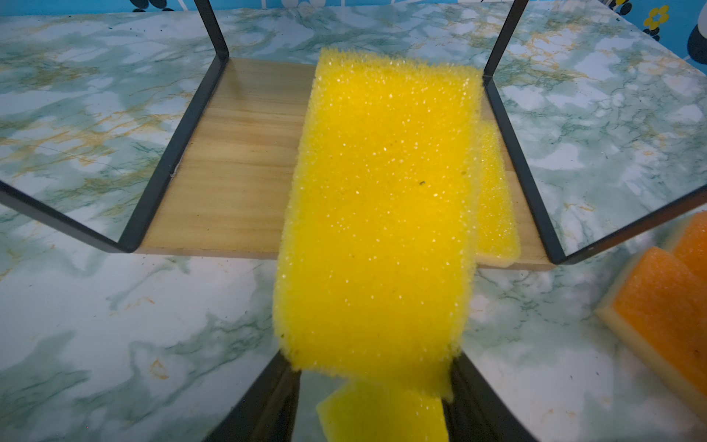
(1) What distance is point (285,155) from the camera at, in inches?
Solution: 7.9 in.
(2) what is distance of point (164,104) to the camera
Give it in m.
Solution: 0.233 m.
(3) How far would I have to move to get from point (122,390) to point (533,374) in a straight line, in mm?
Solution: 227 mm.
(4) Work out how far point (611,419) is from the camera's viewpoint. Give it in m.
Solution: 0.141 m.
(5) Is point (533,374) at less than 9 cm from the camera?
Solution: No.
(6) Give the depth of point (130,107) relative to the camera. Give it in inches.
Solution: 8.9 in.
